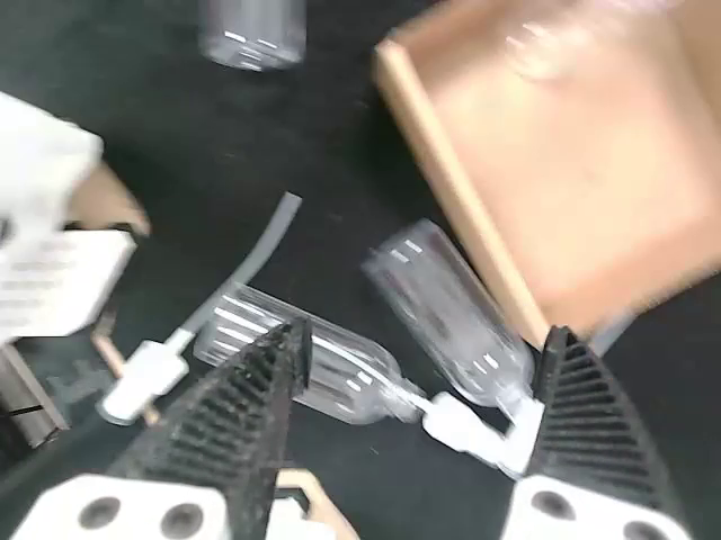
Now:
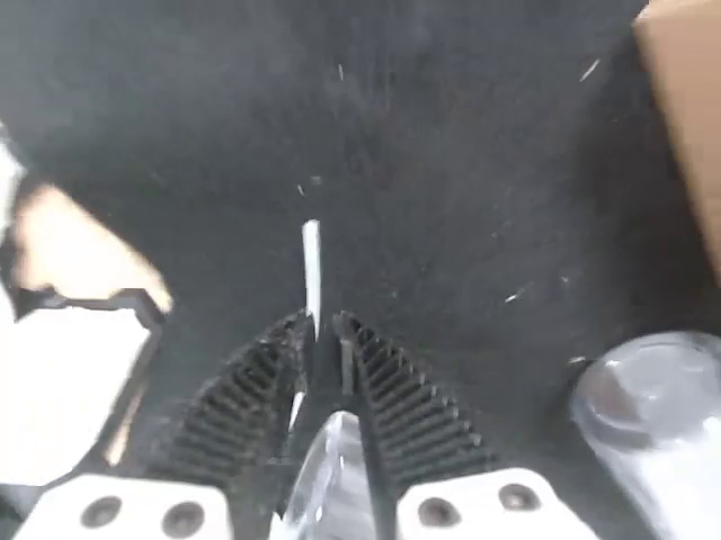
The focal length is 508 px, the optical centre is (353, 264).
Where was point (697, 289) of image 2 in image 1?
[422, 203]
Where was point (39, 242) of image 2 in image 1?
[60, 195]
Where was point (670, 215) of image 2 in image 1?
[400, 164]
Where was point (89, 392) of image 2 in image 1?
[85, 280]
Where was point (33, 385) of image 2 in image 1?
[51, 274]
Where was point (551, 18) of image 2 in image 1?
[326, 71]
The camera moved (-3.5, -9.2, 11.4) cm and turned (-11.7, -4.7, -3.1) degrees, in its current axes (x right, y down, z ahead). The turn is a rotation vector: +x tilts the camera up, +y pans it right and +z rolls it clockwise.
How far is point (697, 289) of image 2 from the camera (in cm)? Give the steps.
In image 1: (422, 203)
Lens distortion: small
Without the rotation = (422, 203) rotated by (11.7, 4.7, 3.1) degrees = (476, 97)
Parallax in x = 476 - 697 = -221 px
Pixels from centre = 476 - 353 = 123 px
Depth = (focal length * move right - pixels from centre * move ahead) / parallax = (508 * (-3.5) - 123 * 11.4) / (-221) = (-1778 - 1402.2) / (-221) = -3180.2 / (-221) = 14.4 cm
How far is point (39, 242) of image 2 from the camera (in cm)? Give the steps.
In image 1: (60, 195)
Lens distortion: small
Without the rotation = (60, 195) rotated by (11.7, 4.7, 3.1) degrees = (107, 75)
Parallax in y = 75 - 242 = -167 px
Pixels from centre = 75 - 264 = -189 px
Depth = (focal length * move down - pixels from centre * move ahead) / parallax = (508 * (-9.2) - (-189) * 11.4) / (-167) = (-4673.6 - (-2154.6)) / (-167) = -2519 / (-167) = 15.1 cm
